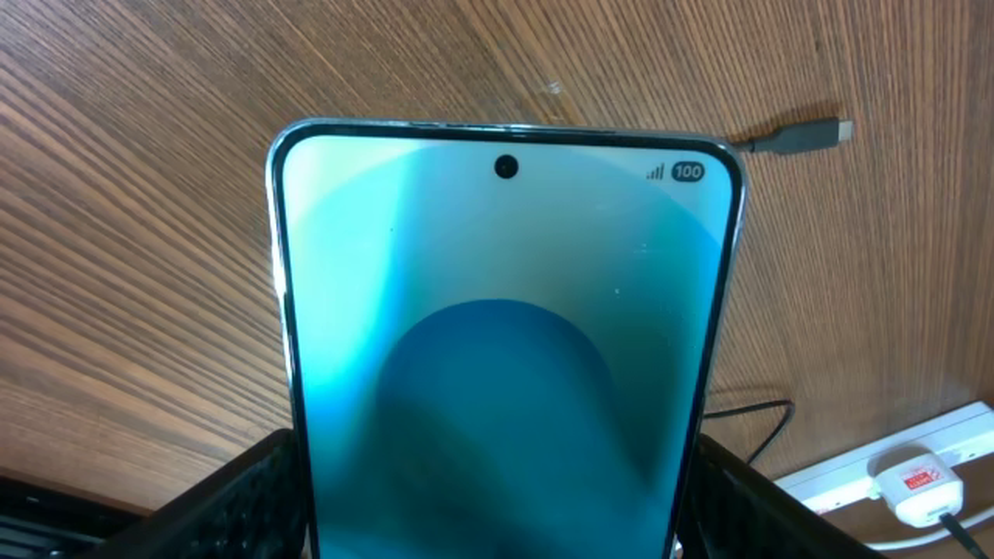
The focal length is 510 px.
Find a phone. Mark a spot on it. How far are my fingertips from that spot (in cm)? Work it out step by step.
Where the fingertips would meet: pixel (492, 459), depth ≈ 9.5 cm
Phone: pixel (502, 255), depth ≈ 7.2 cm
Forward = object depth - fingertip depth = 7.2 - 9.5 = -2.3 cm
Right of the fingertips ≈ 0.2 cm
Down from the fingertips ≈ -3.7 cm
Total distance = √(forward² + right² + down²) = √((-2.3)² + 0.2² + (-3.7)²) = 4.4 cm
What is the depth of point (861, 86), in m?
0.20
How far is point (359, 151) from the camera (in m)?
0.07
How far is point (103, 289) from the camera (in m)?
0.21
